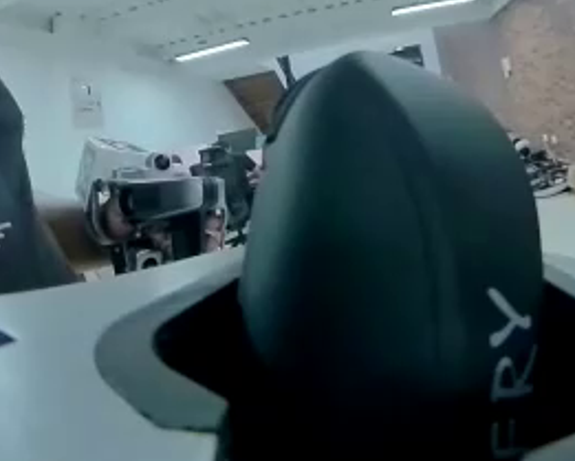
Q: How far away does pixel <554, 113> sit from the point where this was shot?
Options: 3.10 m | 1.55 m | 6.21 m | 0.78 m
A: 3.10 m
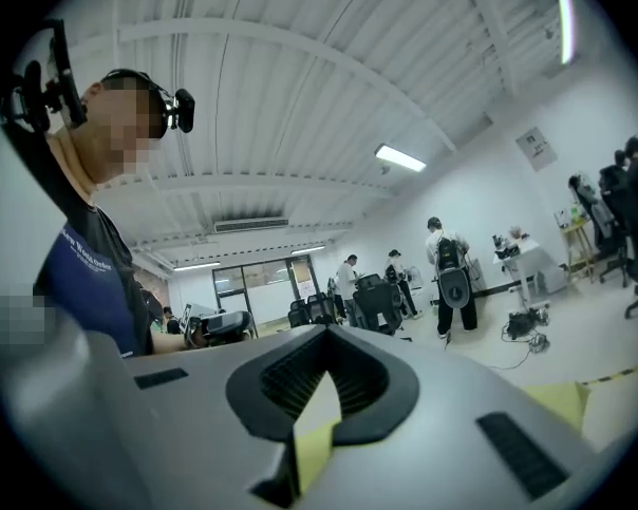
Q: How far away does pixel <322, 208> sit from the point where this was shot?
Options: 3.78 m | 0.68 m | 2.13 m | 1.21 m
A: 3.78 m
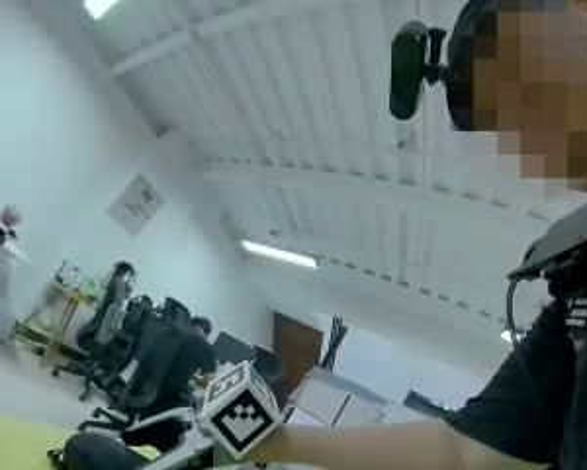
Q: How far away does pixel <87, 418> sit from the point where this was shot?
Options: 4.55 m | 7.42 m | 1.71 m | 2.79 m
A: 1.71 m
